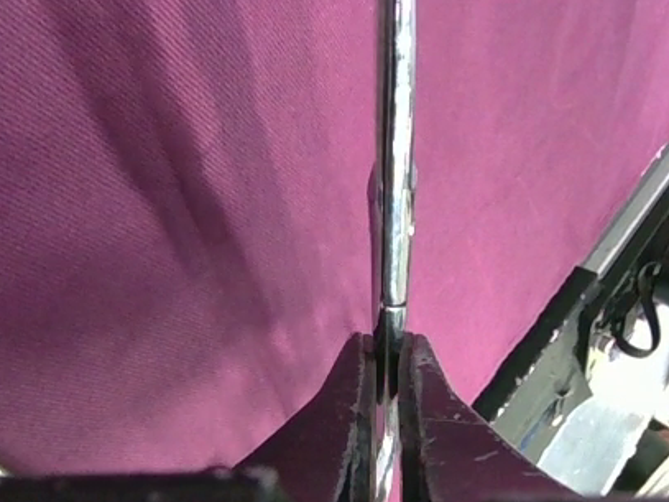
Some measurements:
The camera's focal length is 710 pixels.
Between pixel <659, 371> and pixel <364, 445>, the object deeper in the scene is pixel <659, 371>.
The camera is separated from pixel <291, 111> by fourteen centimetres.
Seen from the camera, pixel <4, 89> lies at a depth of nine centimetres.
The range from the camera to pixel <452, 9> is seventeen centimetres.
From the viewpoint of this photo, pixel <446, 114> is eighteen centimetres away.
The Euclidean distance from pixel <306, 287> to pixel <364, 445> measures eight centimetres.
